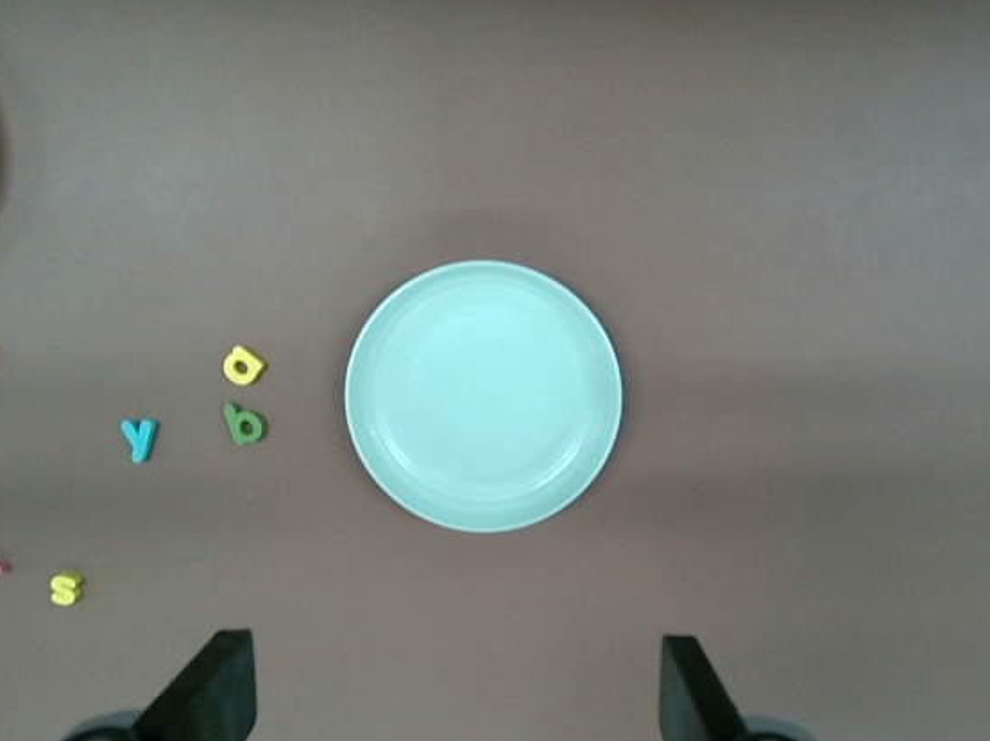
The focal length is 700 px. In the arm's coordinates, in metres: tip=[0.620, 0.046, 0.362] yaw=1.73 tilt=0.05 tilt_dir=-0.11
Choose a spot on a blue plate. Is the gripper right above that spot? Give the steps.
Blue plate: at (482, 376)
Where the gripper would land: (496, 399)
Error right in the image ≈ -0.010 m
Error up in the image ≈ 0.017 m
Image right, in the arm's axes = (cos(yaw), sin(yaw)) = (cos(1.73), sin(1.73)) = (-0.159, 0.987)
Image up, in the arm's axes = (-sin(yaw), cos(yaw)) = (-0.987, -0.159)
Move = error right × image right + error up × image up = -0.010 × (-0.159, 0.987) + 0.017 × (-0.987, -0.159) = (-0.015, -0.013) m
Goal = tip + move = (0.620, 0.046) + (-0.015, -0.013) = (0.605, 0.033) m
Distance to move = √((-0.015)² + (-0.013)²) = 0.01985 m
Lined up (within 0.02 m)? 0.01985 < 0.02, so yes
